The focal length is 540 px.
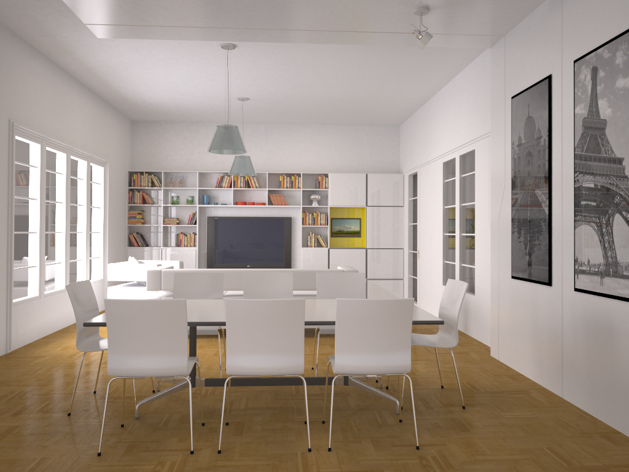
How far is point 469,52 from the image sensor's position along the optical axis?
6585mm

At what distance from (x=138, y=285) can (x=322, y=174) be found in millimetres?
4356

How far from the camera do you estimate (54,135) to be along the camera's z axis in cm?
709

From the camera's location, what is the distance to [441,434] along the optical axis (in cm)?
356

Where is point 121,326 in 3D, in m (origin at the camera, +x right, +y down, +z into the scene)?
(-1.14, 0.60, 3.21)

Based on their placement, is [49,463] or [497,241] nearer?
[49,463]

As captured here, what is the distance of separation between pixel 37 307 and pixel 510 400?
544 cm

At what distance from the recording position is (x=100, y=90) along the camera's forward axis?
8.43m

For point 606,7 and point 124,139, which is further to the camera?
point 124,139

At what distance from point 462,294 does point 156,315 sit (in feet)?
7.49

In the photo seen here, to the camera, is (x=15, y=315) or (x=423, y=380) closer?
(x=423, y=380)

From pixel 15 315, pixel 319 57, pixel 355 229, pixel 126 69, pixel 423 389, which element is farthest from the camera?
pixel 355 229

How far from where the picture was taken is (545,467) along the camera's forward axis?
308 cm

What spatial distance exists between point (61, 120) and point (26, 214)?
1.56 m

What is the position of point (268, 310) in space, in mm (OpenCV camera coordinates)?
(-274, 508, 3219)

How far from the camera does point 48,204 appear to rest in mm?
7024

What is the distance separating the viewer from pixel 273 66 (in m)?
7.19

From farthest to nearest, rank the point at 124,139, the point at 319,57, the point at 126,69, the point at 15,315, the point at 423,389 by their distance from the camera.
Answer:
the point at 124,139
the point at 126,69
the point at 319,57
the point at 15,315
the point at 423,389

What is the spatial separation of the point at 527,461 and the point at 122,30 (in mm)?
5103

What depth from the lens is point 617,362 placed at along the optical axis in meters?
3.67

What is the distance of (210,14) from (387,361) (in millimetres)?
3545

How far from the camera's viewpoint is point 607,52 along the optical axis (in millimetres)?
3766

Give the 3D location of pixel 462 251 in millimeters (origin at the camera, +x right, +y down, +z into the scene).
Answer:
(2016, 360, 7402)
